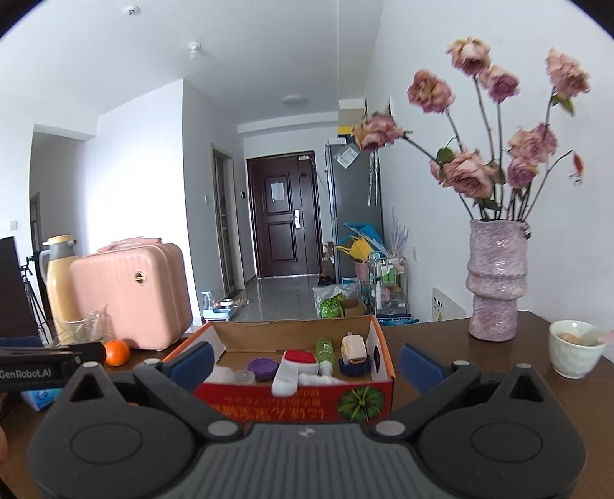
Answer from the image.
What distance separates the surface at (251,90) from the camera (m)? 2.972 m
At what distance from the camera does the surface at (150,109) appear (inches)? 95.3 in
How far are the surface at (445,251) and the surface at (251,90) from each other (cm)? 311.6 cm
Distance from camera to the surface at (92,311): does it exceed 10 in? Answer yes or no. yes
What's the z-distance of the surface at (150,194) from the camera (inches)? 103.2 in
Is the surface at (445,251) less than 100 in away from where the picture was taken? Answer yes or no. yes
